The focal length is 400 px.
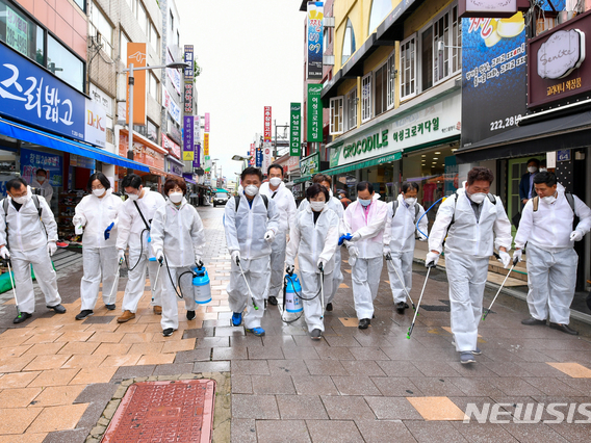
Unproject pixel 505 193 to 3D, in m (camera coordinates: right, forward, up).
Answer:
(4.86, 9.41, 0.64)

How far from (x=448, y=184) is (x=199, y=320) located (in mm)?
8423

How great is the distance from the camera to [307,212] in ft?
15.5

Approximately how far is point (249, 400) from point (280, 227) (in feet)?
9.64

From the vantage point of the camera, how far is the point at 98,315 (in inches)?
208

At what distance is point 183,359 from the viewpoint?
3.84 m

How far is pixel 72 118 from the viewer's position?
473 inches

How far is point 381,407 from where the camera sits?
303cm

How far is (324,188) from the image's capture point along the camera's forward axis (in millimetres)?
4646

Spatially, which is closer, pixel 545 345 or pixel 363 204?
pixel 545 345

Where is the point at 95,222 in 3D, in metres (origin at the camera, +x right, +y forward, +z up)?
(-2.68, 5.30, -0.01)

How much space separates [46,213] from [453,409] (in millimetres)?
5211

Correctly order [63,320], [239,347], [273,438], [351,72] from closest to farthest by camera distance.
[273,438]
[239,347]
[63,320]
[351,72]

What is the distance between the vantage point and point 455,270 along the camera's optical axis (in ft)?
13.4

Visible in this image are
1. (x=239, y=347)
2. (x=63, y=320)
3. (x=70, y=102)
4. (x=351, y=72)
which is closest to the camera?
(x=239, y=347)

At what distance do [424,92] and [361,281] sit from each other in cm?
846

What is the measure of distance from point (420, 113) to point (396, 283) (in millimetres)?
7498

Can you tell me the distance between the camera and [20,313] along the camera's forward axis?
16.5 feet

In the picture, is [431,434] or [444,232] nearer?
[431,434]

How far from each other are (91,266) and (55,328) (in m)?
0.88

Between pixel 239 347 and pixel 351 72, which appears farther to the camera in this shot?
pixel 351 72

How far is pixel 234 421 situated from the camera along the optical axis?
9.14 feet

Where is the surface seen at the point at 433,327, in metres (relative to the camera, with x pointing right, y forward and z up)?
(1.72, 5.03, -1.32)
